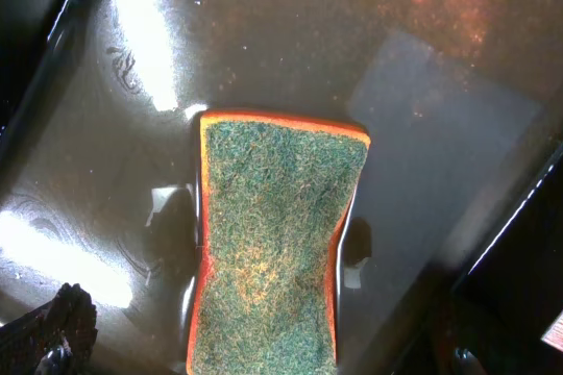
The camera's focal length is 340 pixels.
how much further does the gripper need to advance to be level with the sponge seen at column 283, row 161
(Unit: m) 0.035 m.
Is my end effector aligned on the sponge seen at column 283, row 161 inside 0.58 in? No.
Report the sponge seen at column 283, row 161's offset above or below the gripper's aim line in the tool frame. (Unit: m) Up 0.030 m.
